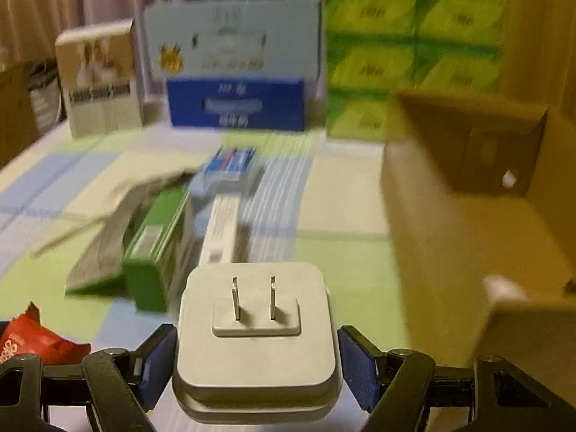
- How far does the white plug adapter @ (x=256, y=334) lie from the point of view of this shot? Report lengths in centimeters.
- roughly 12.1 centimeters
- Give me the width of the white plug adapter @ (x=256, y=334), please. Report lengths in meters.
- roughly 0.049 meters
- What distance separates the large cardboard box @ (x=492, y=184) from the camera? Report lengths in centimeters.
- roughly 43.6 centimeters
